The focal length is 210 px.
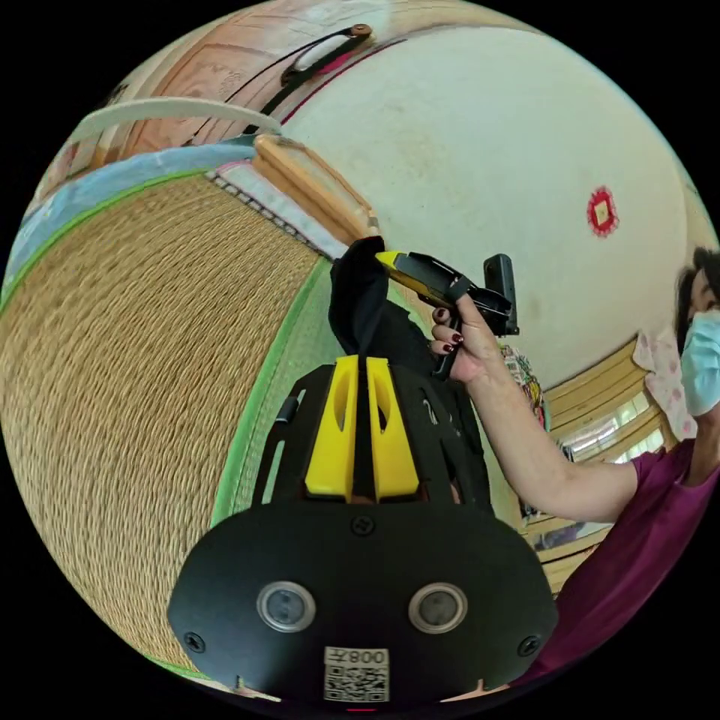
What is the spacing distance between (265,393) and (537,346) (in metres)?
2.089

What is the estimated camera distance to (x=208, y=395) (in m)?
0.192

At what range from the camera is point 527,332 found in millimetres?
1391

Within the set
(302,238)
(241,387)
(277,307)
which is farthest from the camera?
(302,238)

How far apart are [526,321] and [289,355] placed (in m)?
1.715

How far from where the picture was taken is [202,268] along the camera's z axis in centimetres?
22.9

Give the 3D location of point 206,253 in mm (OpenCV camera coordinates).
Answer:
(-240, -173, 240)

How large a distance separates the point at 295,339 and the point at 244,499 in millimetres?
233

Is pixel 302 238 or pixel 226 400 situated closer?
pixel 226 400

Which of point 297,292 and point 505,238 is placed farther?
point 505,238

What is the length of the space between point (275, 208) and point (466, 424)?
3.147 feet

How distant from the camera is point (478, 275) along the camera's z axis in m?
1.079

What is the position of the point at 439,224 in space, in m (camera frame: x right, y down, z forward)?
(0.377, -0.715, 0.881)

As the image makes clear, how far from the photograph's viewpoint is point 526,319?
4.222 feet

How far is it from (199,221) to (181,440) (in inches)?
13.42

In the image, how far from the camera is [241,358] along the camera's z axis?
0.241 m

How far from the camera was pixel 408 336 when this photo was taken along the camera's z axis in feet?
2.142

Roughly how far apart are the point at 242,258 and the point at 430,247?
99.8 cm

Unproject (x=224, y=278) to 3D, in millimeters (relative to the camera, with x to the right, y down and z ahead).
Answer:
(-207, -131, 257)

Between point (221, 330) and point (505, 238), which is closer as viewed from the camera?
point (221, 330)

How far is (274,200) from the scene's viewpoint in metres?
0.377

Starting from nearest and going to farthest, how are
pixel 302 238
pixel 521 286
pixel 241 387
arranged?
1. pixel 241 387
2. pixel 302 238
3. pixel 521 286

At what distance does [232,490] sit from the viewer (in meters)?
0.166
